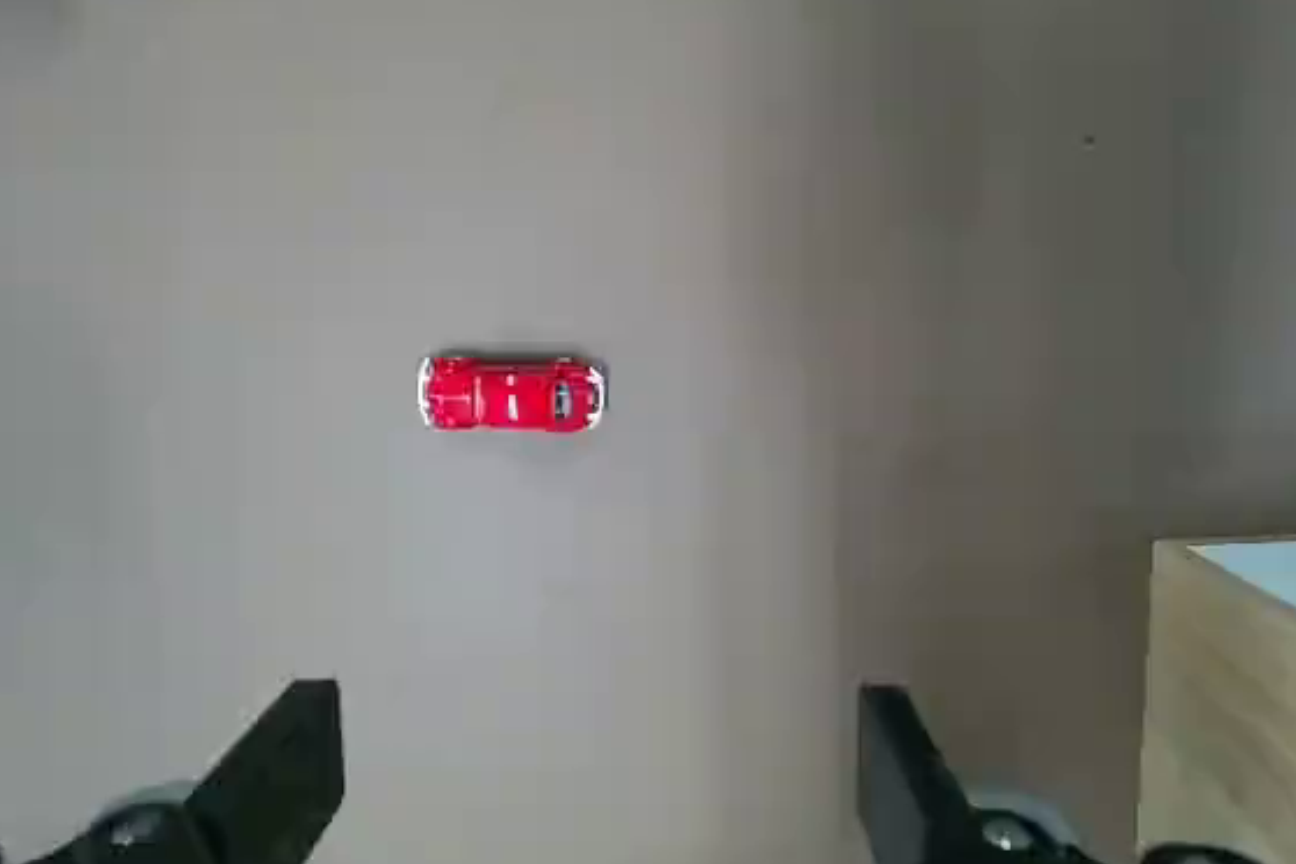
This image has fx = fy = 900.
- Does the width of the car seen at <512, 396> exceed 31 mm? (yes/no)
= yes
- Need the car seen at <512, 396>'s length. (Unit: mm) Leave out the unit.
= 118
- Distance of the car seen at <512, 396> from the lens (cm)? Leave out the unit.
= 55.9
